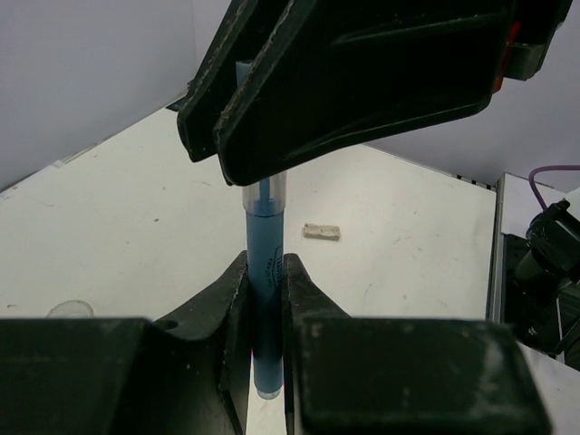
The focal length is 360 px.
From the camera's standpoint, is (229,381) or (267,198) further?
(267,198)

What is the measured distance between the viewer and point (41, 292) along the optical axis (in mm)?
435

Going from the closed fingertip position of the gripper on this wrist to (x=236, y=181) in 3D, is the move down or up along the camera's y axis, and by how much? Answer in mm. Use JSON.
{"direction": "up", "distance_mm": 25}

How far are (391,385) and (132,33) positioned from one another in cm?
80.2

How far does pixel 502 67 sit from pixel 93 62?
0.700 m

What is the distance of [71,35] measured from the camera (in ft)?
1.871

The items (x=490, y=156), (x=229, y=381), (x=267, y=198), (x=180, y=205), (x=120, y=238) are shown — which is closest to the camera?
(x=229, y=381)

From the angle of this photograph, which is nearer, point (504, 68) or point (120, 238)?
point (504, 68)

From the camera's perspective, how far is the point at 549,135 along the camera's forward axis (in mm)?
640

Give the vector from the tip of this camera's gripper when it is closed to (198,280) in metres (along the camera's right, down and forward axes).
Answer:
(-0.106, 0.062, 0.322)

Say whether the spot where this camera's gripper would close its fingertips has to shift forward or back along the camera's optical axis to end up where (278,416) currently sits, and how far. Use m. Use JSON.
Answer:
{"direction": "forward", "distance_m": 0.216}

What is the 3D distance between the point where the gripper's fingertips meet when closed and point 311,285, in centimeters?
4.7

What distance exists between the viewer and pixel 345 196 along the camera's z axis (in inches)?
24.51

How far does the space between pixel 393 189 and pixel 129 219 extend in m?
0.452

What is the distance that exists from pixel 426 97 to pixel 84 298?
0.461 meters

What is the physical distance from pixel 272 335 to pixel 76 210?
1.718ft

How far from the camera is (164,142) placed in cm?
68.3

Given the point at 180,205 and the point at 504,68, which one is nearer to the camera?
the point at 504,68

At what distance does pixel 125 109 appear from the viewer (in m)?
0.731

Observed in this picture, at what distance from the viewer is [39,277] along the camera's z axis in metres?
0.449

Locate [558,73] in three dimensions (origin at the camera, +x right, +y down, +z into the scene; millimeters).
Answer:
(452, -241, 578)

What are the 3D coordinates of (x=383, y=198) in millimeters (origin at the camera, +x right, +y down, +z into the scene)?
(178, -39, 629)

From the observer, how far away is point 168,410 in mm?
49

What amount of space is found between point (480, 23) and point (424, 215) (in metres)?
0.559

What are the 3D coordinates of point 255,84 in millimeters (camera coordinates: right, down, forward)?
(-6, -28, 73)

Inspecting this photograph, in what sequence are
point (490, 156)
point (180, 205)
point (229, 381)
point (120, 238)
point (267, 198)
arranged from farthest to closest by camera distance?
point (490, 156) > point (180, 205) > point (120, 238) > point (267, 198) > point (229, 381)

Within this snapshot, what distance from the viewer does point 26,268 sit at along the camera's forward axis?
0.456m
